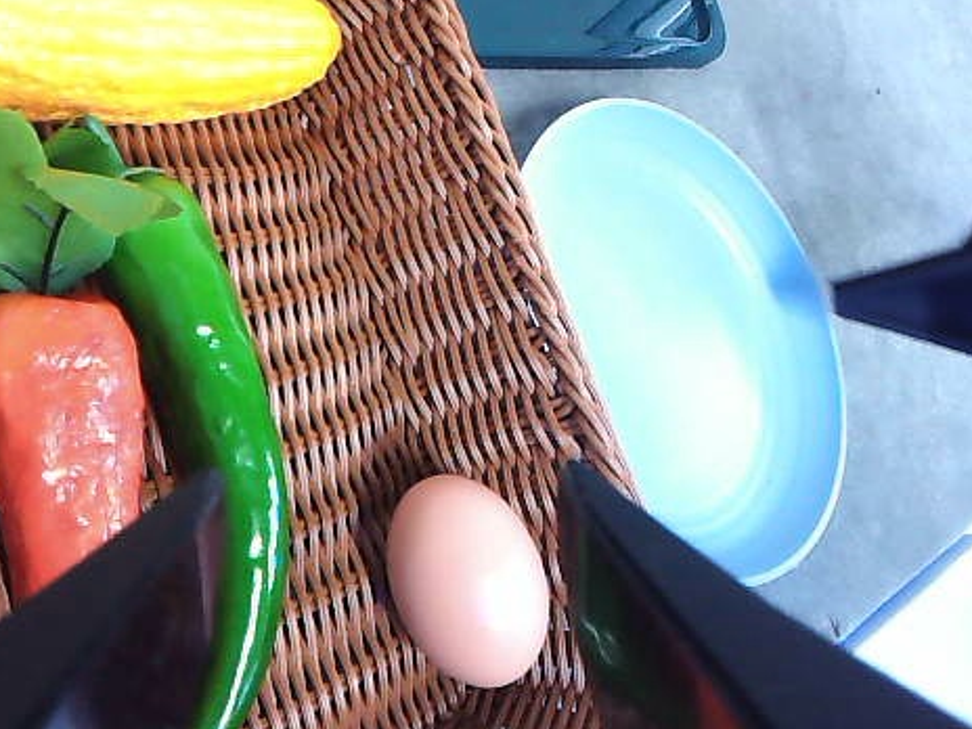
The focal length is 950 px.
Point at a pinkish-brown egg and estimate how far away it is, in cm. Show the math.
Position in the image: (470, 577)
Edge pixels: (392, 600), (543, 562)
Size in the image = √((543 − 392)² + (600 − 562)²) = 156 px
Physical size ≈ 4.4 cm
Distance from the camera = focal length × physical size ÷ size in the image = 950 × 4.4 ÷ 156 = 26.8 cm
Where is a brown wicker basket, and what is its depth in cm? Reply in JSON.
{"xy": [420, 283], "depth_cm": 31.0}
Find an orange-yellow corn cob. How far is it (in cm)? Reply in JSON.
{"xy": [103, 28], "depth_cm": 23.9}
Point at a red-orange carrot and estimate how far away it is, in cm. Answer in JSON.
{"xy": [51, 420], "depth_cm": 21.1}
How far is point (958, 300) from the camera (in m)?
0.391
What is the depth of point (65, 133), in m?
0.243
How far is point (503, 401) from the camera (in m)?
0.297
